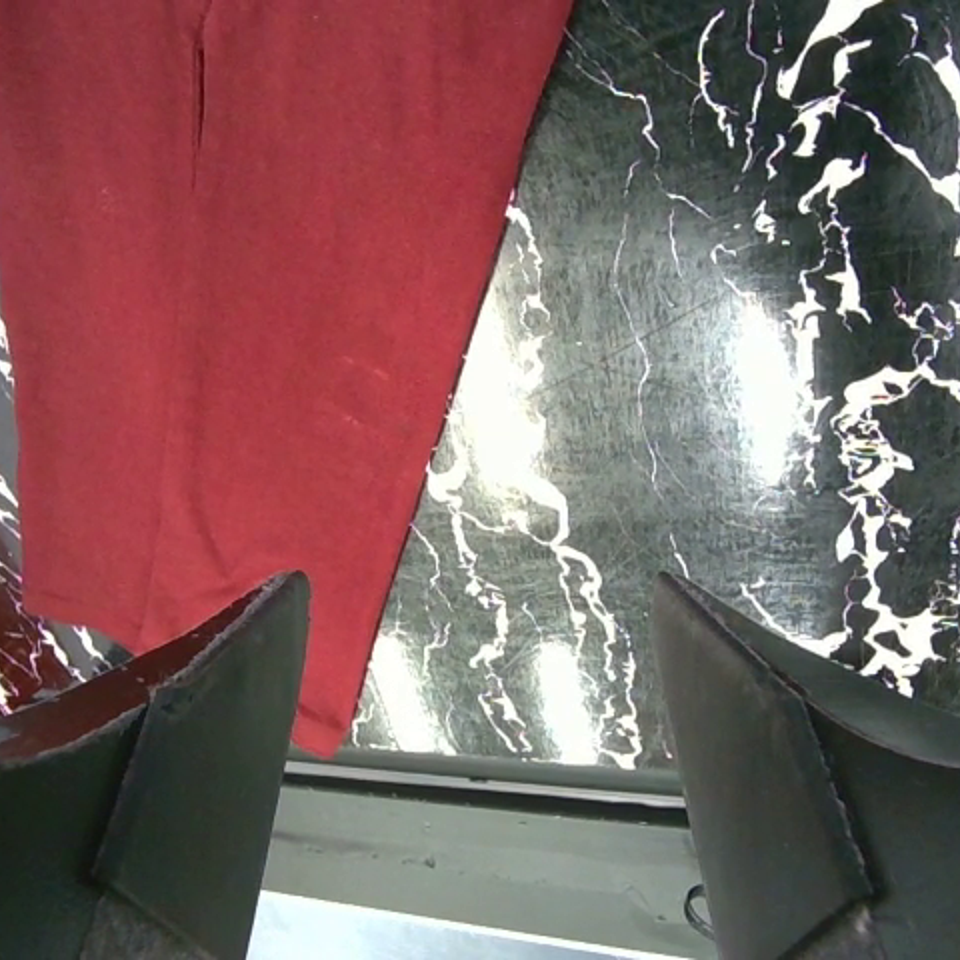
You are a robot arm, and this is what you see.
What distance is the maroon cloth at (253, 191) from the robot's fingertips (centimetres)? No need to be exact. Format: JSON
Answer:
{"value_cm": 23}
